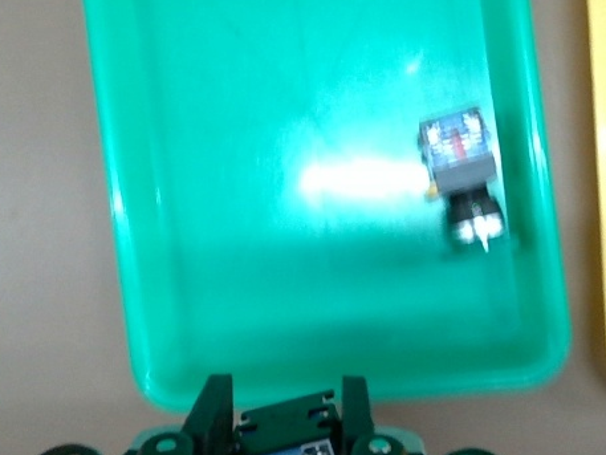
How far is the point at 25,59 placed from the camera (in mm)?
346

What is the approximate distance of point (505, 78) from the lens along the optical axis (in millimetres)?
275

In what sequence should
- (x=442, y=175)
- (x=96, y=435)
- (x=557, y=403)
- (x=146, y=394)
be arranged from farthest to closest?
(x=96, y=435) → (x=146, y=394) → (x=557, y=403) → (x=442, y=175)

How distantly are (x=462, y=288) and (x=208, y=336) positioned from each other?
0.520 ft

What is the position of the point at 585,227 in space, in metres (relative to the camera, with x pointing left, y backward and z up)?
(-0.158, -0.280, 0.000)

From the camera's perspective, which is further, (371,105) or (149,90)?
(149,90)

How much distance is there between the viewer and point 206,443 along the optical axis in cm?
12.7

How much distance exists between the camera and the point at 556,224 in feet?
0.87

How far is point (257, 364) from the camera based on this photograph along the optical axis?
1.050ft

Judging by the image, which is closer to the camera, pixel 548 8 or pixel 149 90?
pixel 548 8

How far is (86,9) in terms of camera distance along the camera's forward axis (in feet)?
1.00

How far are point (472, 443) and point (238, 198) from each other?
20.3 cm

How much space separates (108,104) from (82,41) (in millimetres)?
65

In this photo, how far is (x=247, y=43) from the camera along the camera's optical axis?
314mm

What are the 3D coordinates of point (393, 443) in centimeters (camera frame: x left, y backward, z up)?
(-2.1, -11.7, -4.9)

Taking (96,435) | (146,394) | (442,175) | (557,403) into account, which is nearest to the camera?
(442,175)

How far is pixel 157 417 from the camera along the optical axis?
1.113ft

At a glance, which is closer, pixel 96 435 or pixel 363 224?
pixel 363 224

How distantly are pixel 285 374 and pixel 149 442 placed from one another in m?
0.20

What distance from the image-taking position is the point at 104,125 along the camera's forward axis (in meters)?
0.30

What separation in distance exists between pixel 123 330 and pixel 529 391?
0.26m

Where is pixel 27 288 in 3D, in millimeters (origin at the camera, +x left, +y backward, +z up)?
(187, -354, -41)

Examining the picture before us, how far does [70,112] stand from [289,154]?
0.495 ft
